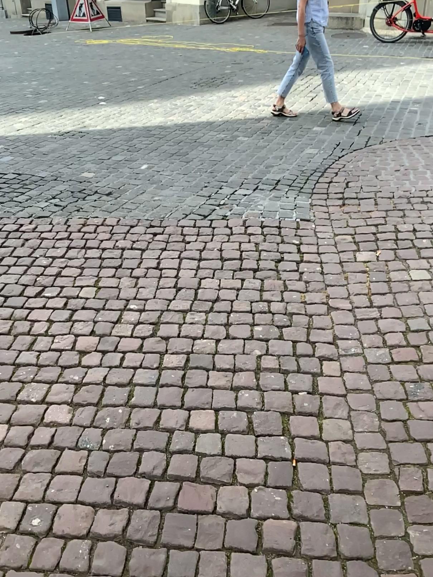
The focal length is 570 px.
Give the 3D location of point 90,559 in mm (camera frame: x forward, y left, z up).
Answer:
(1583, 352, -757)

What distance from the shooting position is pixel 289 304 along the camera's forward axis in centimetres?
277

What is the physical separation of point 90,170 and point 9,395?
2.77m

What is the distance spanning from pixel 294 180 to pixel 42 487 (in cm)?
314

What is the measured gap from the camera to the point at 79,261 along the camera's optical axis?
3.23 meters

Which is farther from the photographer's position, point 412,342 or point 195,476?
point 412,342

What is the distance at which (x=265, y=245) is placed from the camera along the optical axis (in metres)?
3.38

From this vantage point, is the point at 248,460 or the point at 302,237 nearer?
the point at 248,460

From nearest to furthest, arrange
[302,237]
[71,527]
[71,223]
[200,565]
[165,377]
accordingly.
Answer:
[200,565] → [71,527] → [165,377] → [302,237] → [71,223]

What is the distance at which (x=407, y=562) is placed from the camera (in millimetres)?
1564

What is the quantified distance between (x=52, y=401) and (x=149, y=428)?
16.3 inches

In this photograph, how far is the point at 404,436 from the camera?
1.97 metres

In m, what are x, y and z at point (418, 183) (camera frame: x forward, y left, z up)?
(4.10, -1.44, 0.75)

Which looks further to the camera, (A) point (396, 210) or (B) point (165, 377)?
(A) point (396, 210)

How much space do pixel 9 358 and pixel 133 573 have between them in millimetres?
1192

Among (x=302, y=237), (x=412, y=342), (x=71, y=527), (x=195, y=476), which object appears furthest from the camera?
(x=302, y=237)

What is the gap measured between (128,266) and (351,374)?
1.42m

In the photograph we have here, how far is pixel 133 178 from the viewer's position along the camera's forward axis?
14.5ft

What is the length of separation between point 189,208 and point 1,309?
158 centimetres

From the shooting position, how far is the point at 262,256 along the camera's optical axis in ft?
10.7

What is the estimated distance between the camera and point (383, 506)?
1722 mm

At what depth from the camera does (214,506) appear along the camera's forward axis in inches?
68.3

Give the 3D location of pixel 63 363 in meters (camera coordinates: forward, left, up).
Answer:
(2.38, 0.65, -0.32)
